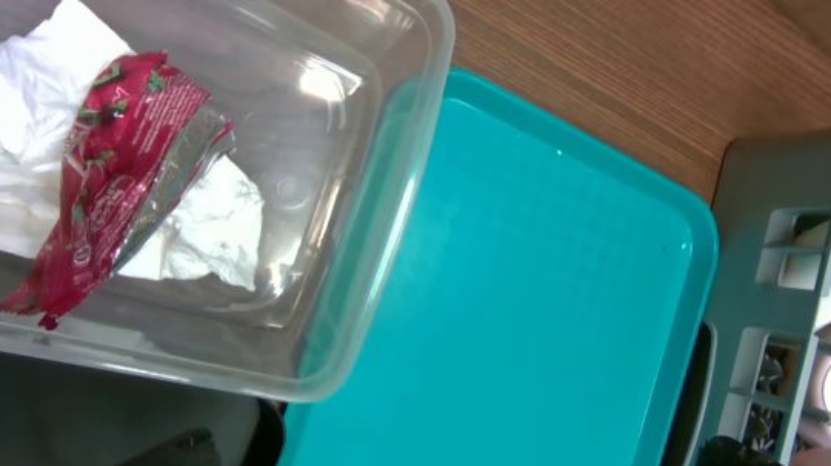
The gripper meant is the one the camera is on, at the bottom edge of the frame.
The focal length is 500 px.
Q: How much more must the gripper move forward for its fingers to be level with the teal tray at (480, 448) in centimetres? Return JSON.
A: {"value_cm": 19.7}
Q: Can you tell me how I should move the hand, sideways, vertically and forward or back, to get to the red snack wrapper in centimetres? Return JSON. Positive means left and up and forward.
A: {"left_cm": 13.3, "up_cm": 3.3, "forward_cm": 14.5}
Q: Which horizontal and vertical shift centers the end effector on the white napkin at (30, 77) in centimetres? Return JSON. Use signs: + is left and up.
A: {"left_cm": 18.8, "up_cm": 5.6}
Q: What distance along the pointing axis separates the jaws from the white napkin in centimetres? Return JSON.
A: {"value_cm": 16.1}
